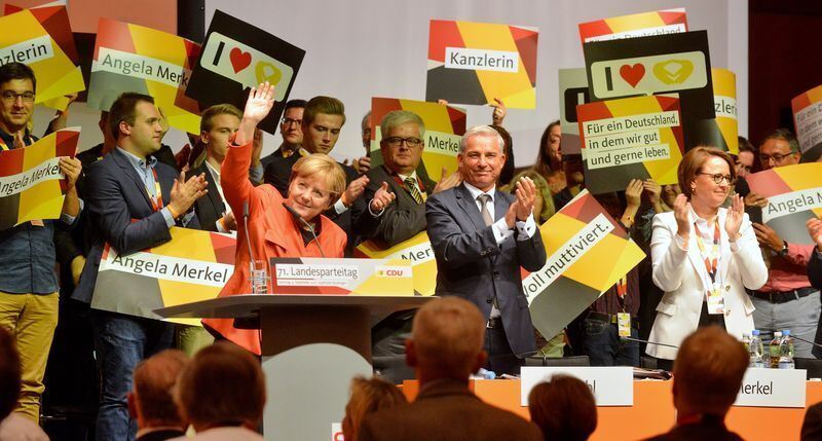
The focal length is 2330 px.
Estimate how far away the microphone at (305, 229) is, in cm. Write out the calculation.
Edges: (284, 203), (324, 256)
Actual span across the view ≈ 26.0 cm
Span in pixels = √((324 - 284)² + (256 - 203)²) = 66 px
Depth = focal length × actual span / span in pixels = 2330 × 26.0 / 66 = 917.9 cm
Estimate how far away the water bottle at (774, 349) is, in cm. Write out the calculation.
Edges: (776, 331), (772, 368)
Actual span across the view ≈ 16.4 cm
Span in pixels = √((776 - 772)² + (368 - 331)²) = 37 px
Depth = focal length × actual span / span in pixels = 2330 × 16.4 / 37 = 1032.8 cm
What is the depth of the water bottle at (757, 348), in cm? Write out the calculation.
Edges: (755, 329), (758, 367)
Actual span across the view ≈ 16.5 cm
Span in pixels = √((758 - 755)² + (367 - 329)²) = 38 px
Depth = focal length × actual span / span in pixels = 2330 × 16.5 / 38 = 1011.7 cm
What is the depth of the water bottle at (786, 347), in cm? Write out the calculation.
Edges: (786, 329), (786, 369)
Actual span across the view ≈ 17.7 cm
Span in pixels = 369 - 329 = 40 px
Depth = focal length × actual span / span in pixels = 2330 × 17.7 / 40 = 1031.0 cm
